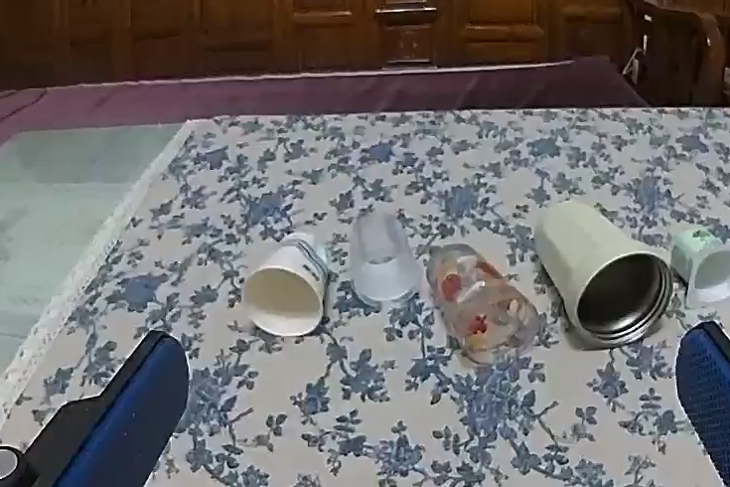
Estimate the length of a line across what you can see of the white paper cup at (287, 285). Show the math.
Actual size ≈ 7.1 cm
Edges: (264, 260), (320, 322)
Apparent size = sqrt((320 - 264)^2 + (322 - 260)^2) = 84 px
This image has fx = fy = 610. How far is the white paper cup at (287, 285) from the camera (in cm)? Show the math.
Depth = focal length * actual size / apparent size = 610 * 7.1 / 84 = 51.6 cm
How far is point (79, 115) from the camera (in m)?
1.337
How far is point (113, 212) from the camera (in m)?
0.695
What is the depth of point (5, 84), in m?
1.608
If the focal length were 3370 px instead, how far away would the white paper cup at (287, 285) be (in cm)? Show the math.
Depth = focal length * actual size / apparent size = 3370 * 7.1 / 84 = 284.8 cm
